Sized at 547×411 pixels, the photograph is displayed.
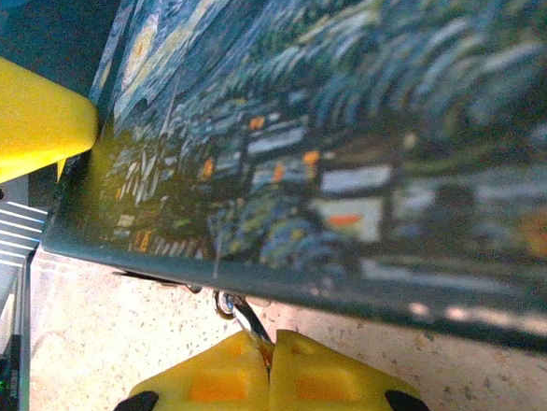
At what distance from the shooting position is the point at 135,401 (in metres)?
0.060

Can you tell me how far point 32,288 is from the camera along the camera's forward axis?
1.703 ft

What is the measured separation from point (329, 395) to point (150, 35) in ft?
0.328

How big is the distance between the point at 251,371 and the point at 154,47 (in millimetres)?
80

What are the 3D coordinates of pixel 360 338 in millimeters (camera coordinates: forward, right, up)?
(107, 26, -39)

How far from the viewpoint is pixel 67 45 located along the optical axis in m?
0.600

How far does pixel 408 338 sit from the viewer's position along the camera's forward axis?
0.096 meters

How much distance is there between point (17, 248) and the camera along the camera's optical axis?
645 mm

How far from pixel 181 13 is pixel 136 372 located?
19.2 cm

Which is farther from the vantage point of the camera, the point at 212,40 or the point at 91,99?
the point at 91,99

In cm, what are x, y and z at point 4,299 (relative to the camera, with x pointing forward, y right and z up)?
(65.7, -50.2, -17.5)

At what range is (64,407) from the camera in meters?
0.271

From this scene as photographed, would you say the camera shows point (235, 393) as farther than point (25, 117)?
No

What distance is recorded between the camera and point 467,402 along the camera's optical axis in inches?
3.22

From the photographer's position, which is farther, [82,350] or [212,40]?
[82,350]

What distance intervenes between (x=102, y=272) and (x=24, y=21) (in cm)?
49.2

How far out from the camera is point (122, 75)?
0.366 feet
